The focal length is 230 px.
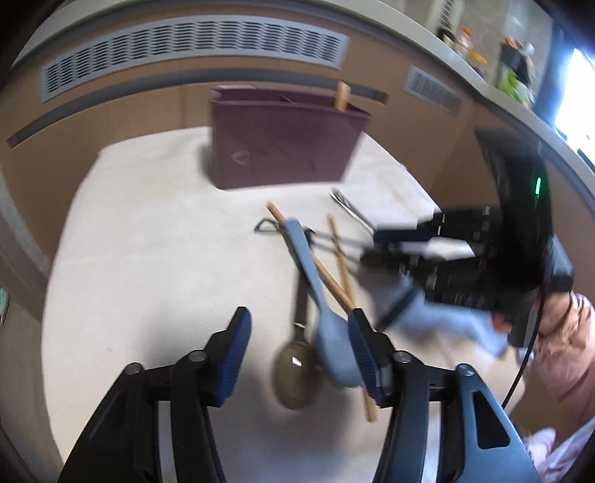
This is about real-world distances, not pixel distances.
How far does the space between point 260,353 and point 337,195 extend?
20.4 cm

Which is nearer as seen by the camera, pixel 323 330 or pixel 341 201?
pixel 323 330

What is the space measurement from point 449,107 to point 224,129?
26.18 inches

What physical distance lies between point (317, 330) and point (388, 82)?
0.519 metres

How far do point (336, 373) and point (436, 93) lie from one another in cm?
67.4

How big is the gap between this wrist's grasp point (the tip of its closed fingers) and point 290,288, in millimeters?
49

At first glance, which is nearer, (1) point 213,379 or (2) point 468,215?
(1) point 213,379

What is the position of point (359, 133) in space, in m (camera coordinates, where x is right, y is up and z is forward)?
(0.071, 0.138, 0.236)

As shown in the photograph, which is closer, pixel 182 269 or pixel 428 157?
pixel 182 269

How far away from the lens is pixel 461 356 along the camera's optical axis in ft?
0.533

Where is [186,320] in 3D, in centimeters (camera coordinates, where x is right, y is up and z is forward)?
(-7.9, -4.9, 14.4)

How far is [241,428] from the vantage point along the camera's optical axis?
0.347 ft

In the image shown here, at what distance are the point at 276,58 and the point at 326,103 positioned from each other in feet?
0.502

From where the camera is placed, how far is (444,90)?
16.27 inches

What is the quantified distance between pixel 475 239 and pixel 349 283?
0.379 feet

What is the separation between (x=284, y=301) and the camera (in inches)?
6.72

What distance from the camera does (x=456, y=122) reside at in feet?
1.704

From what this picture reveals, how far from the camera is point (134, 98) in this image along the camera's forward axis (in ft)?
0.789

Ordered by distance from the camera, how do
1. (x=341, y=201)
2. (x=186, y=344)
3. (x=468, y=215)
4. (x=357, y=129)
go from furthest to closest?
(x=341, y=201) → (x=357, y=129) → (x=468, y=215) → (x=186, y=344)

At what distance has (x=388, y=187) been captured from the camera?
1.016ft

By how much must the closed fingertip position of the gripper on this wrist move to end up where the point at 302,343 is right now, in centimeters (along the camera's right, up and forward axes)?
(0.3, -2.8, 1.8)

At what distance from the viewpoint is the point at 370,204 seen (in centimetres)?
27.6

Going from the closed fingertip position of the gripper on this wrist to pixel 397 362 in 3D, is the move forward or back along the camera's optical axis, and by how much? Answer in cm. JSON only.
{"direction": "back", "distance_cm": 6.0}

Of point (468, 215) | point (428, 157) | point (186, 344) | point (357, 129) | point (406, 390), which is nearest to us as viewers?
point (406, 390)

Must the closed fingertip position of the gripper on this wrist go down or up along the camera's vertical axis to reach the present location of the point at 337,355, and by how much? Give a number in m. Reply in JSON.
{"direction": "down", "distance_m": 0.033}

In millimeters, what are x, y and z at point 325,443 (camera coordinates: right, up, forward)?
(17, -123, 107)

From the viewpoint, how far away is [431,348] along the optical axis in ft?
0.539
